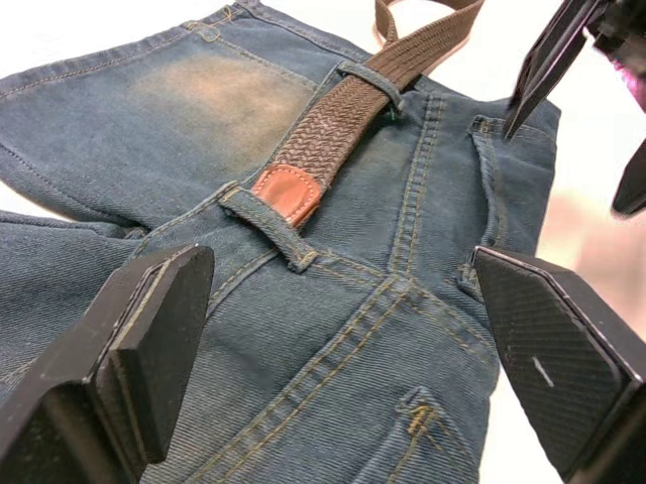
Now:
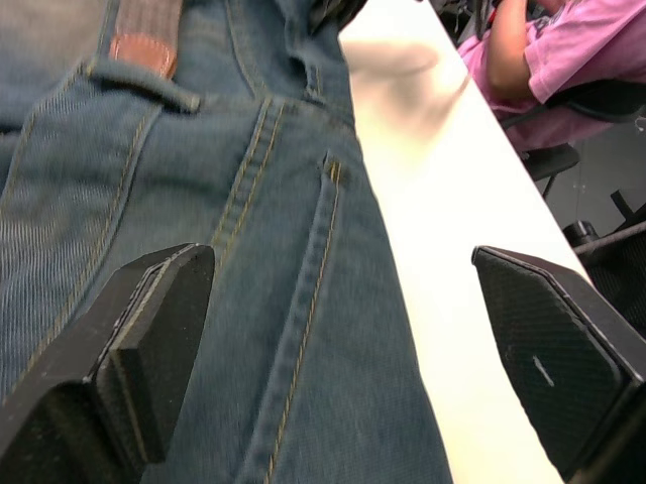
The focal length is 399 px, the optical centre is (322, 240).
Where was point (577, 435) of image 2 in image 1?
on the gripper
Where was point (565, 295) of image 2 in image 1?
on the gripper
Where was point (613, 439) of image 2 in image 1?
on the gripper
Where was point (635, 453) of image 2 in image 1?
on the gripper
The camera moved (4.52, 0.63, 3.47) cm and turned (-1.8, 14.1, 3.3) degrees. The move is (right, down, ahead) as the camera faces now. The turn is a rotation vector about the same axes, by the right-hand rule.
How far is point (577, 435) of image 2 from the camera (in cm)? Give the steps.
In image 1: it moves with the camera, so can't triangulate
Depth by eye ≈ 6.4 cm
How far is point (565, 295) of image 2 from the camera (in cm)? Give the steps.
In image 1: it moves with the camera, so can't triangulate
Depth by eye ≈ 6.9 cm
